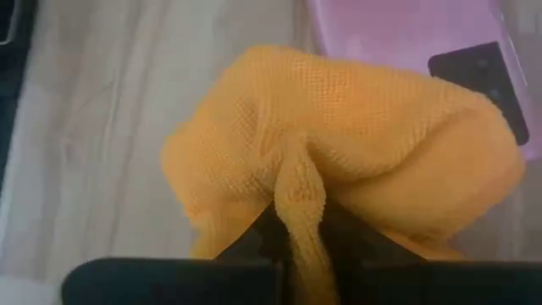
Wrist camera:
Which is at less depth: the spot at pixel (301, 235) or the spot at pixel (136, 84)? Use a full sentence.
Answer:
Between the spot at pixel (301, 235) and the spot at pixel (136, 84), the one more in the foreground is the spot at pixel (301, 235).
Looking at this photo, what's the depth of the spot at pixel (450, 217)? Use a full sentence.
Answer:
Judging by eye, the spot at pixel (450, 217) is 8.7 centimeters from the camera.
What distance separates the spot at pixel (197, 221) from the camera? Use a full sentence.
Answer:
The spot at pixel (197, 221) lies at roughly 9.8 centimeters from the camera.
